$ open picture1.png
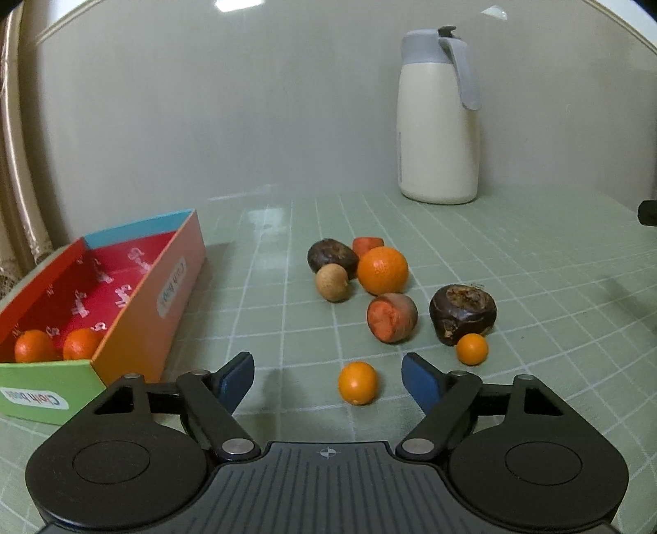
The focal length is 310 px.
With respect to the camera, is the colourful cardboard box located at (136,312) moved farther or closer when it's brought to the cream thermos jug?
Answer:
Farther.
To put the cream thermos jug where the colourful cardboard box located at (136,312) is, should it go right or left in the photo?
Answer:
Left.
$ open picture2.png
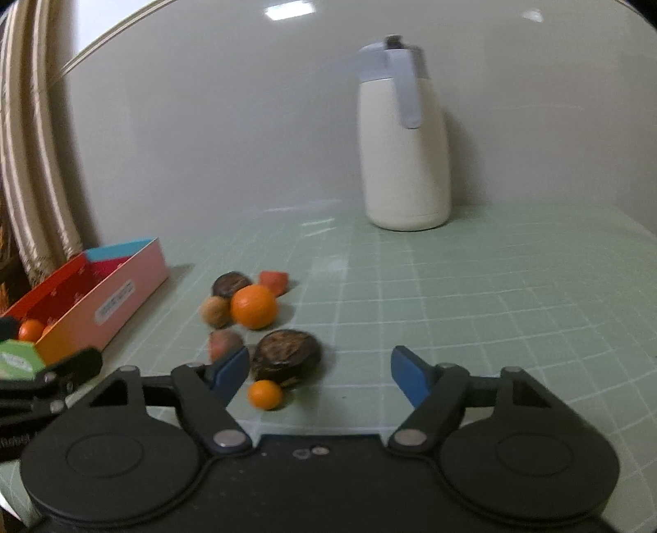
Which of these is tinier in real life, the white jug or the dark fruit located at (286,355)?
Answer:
The dark fruit.
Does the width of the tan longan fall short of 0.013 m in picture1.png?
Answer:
No.
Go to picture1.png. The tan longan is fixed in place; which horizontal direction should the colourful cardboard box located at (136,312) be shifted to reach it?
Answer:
Right.
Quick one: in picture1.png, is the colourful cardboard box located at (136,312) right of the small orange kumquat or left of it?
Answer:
Left.
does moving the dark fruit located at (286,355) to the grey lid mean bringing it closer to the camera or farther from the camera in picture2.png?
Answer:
Farther.
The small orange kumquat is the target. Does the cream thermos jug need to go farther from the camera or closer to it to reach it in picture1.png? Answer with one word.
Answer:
Closer.
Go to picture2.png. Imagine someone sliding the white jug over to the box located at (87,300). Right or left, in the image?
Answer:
Left.
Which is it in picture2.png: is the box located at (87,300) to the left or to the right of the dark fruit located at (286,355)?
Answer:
Left.
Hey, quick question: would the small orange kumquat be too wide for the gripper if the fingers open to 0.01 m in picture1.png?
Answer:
Yes.
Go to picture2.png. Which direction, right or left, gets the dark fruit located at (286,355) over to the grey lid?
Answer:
Right.
